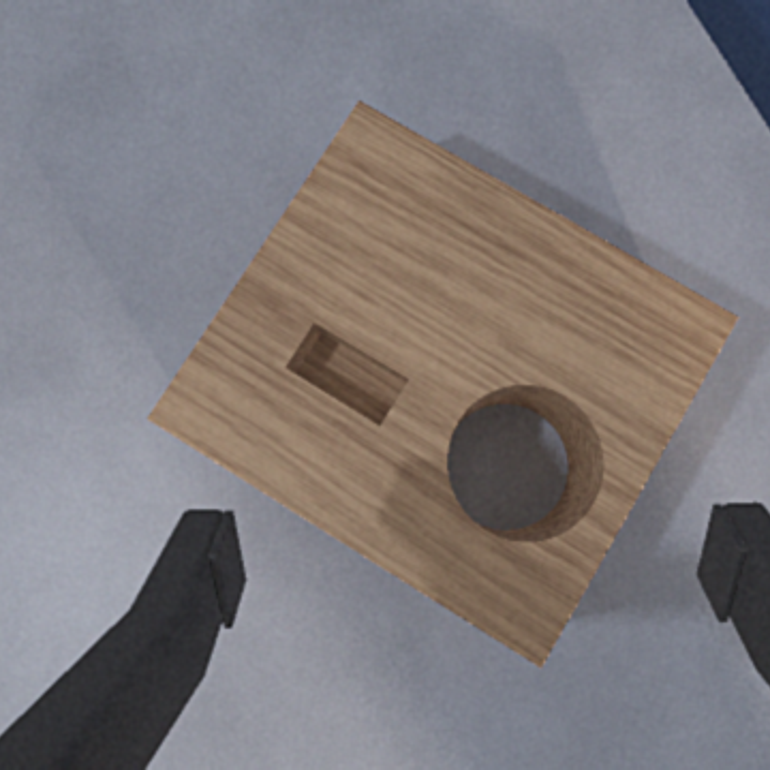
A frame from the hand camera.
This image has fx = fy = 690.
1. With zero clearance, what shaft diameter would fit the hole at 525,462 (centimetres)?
5.0 centimeters
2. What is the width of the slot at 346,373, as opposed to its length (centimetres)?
1.8 centimeters
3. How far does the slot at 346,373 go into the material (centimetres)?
1.7 centimeters
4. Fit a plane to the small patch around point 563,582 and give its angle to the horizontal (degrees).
0°
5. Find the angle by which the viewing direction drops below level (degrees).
81°
